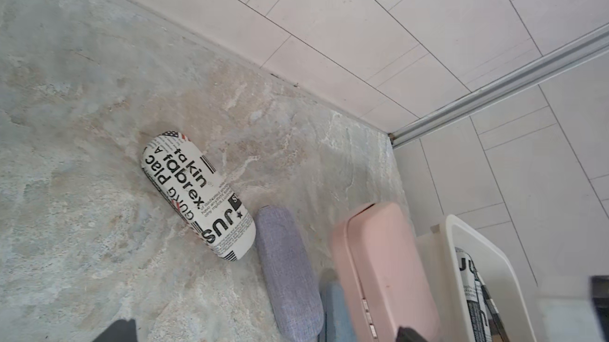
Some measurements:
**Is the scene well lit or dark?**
The scene is well lit.

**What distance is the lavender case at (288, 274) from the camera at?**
376 mm.

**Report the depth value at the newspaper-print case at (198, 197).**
336 mm.

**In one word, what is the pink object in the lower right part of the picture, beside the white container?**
Case

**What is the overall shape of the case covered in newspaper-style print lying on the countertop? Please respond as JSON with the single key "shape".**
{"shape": "elongated oval"}

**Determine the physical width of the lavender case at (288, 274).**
61 mm.

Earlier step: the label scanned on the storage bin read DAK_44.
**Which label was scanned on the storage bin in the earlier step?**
The label DAK_44.

